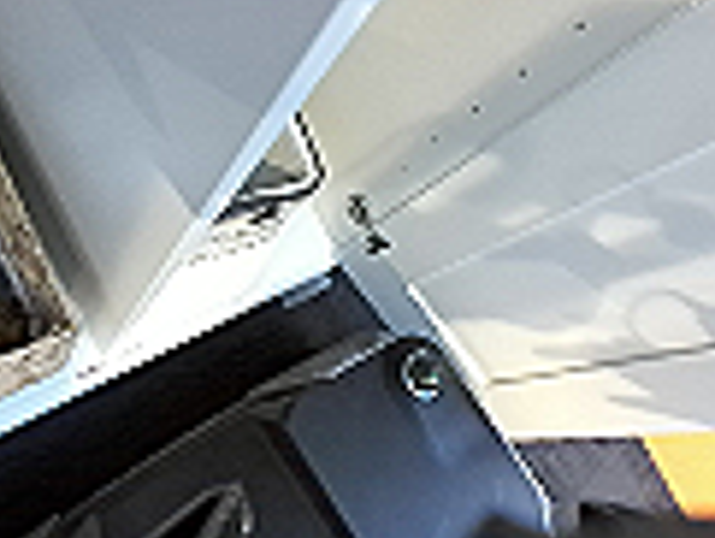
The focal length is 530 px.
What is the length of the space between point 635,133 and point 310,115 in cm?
41.5

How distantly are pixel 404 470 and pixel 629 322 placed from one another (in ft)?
0.986

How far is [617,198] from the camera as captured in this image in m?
0.550

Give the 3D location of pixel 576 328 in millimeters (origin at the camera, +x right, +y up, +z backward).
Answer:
(266, -73, -671)

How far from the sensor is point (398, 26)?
0.594 meters

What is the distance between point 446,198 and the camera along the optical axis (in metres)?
0.684

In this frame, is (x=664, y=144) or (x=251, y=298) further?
(x=251, y=298)

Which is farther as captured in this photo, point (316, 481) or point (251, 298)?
point (251, 298)

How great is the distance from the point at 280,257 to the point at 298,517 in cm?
40.2

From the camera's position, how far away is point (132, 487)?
1.624 feet

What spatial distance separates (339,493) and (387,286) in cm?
38.2

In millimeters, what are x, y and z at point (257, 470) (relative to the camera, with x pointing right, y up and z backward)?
(-106, -212, -545)

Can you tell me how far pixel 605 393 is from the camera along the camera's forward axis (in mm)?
699

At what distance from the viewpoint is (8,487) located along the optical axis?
599 mm

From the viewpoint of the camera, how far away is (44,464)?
62.7 cm

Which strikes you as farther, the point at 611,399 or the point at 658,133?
the point at 611,399

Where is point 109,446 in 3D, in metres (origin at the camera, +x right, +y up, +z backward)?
(-0.331, -0.237, -0.673)

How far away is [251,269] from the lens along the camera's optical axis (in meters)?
0.788

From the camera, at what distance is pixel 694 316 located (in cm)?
56.5

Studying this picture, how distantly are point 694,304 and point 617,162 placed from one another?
166 millimetres

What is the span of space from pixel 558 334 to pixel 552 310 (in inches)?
1.42
